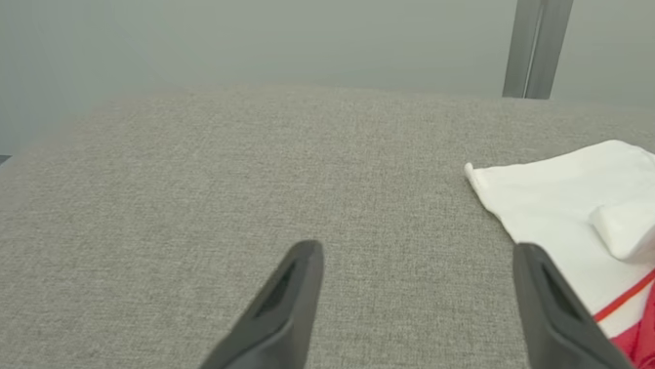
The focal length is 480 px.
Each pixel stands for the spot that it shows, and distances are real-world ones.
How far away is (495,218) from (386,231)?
0.06 meters

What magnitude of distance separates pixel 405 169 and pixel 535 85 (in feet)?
1.65

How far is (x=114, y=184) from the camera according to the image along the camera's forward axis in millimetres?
310

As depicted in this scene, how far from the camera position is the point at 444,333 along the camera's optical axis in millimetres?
191

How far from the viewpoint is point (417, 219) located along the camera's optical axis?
0.25 meters

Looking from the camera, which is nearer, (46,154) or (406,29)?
(46,154)

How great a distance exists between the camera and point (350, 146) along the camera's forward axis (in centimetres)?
32.3

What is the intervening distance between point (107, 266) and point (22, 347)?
50 millimetres

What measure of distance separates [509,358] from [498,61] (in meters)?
0.60

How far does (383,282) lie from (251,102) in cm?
24.0

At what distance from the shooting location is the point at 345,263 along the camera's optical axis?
0.753 ft

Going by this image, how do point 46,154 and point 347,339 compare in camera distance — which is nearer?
point 347,339

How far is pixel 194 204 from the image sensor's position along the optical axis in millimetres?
282

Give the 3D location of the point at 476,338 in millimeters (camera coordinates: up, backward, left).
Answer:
(-63, -187, -61)

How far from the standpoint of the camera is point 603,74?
66.6 cm

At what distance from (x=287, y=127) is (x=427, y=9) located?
410 mm

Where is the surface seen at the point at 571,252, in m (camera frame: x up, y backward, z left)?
(-0.033, -0.218, -0.119)

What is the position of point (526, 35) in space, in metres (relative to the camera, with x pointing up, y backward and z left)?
(0.212, -0.664, -0.282)

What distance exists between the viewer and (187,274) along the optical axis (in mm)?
235

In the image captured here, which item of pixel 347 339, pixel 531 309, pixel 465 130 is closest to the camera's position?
pixel 531 309

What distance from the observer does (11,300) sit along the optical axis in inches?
9.25

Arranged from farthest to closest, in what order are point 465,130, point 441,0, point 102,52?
point 102,52 > point 441,0 > point 465,130

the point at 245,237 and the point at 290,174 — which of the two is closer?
the point at 245,237
